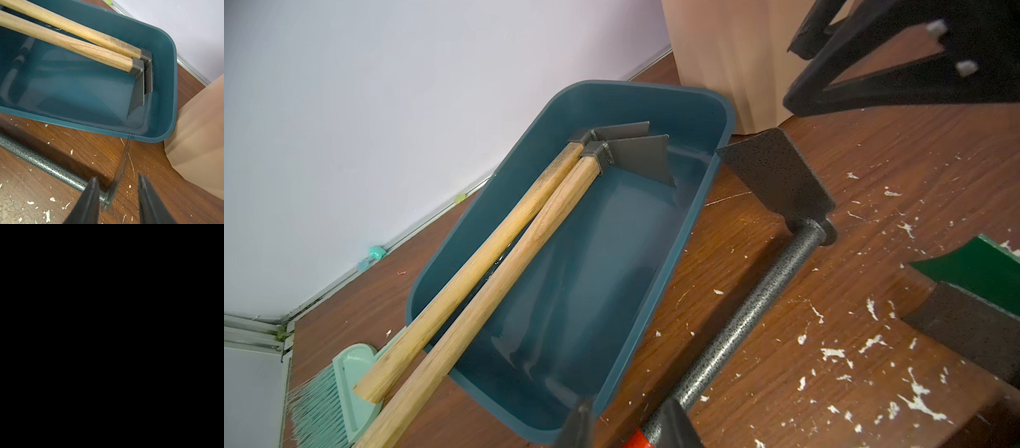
Estimate the sideways and vertical offset of the flowerpot at (211,125) from the gripper's line of sight. (Unit: inches)
Right 4.2 in; up 0.4 in
How far to go forward till I'm level with the flowerpot at (211,125)? (Unit: inches)
2.6 in
